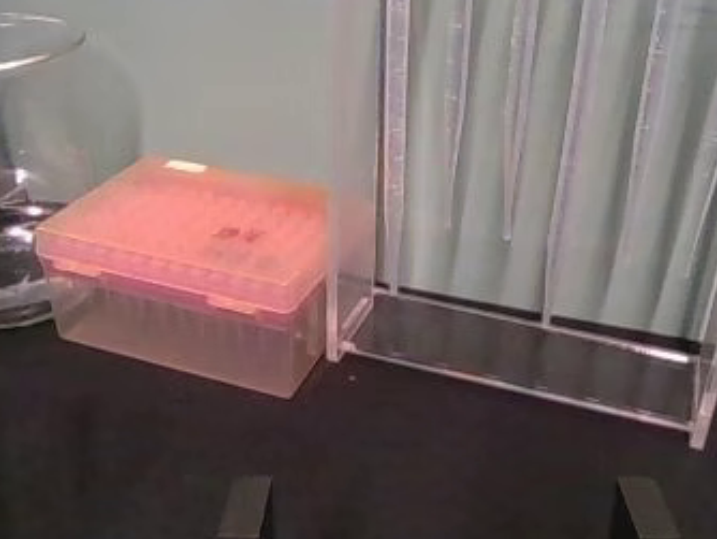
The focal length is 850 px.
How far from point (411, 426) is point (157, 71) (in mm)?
208

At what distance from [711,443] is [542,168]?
0.426ft

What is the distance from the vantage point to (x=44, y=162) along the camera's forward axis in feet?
1.17

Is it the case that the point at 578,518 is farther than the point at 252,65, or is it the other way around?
the point at 252,65

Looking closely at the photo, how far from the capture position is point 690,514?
28.6cm

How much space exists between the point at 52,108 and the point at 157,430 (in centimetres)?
13.8

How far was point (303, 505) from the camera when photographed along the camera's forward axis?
0.29m

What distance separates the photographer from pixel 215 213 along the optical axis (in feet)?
1.19

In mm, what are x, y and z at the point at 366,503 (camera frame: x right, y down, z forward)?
(3, 80, 292)

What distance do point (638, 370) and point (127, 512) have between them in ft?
0.69

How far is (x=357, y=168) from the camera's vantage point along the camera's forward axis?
0.36 m

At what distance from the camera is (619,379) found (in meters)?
0.35

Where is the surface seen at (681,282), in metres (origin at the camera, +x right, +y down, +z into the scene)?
(0.141, 0.006, 0.363)

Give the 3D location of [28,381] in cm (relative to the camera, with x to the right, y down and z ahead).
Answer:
(-13.2, 4.5, 34.8)

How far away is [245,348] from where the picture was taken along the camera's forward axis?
334 millimetres

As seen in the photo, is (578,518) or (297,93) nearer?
(578,518)

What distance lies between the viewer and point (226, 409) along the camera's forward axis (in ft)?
1.09

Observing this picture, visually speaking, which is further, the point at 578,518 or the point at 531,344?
the point at 531,344

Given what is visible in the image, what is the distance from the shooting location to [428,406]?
33.4 cm

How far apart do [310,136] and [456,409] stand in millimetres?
144

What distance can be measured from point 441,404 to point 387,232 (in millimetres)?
94
